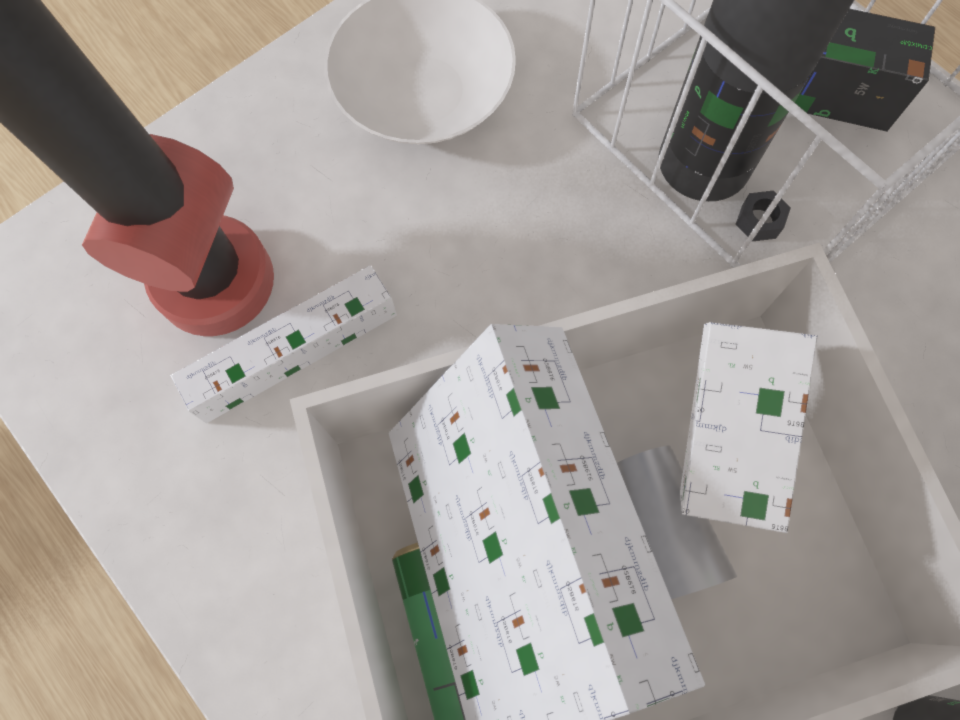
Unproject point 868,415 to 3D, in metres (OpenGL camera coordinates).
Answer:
(0.279, -0.040, -0.555)

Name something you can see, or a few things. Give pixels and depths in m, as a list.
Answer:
- cup (671, 531): 0.557 m

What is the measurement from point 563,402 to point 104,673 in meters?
1.279

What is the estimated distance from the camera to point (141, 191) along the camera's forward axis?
1.669 feet

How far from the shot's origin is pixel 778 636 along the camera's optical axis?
0.593m

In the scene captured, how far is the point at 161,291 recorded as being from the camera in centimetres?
65.6

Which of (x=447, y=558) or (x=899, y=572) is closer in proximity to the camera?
(x=447, y=558)

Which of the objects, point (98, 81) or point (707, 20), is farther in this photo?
point (707, 20)

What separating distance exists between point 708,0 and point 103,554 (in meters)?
0.768

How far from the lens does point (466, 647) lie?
1.669ft

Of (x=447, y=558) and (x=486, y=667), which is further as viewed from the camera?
(x=447, y=558)

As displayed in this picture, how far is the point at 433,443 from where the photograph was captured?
1.785ft

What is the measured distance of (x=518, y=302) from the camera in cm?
68.6

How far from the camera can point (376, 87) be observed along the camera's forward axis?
2.477ft

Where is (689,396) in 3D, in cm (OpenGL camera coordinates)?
(17.7, -3.1, -65.4)

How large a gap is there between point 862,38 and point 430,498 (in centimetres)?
54.9

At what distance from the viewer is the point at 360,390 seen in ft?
1.763

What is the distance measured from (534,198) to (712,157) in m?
0.162
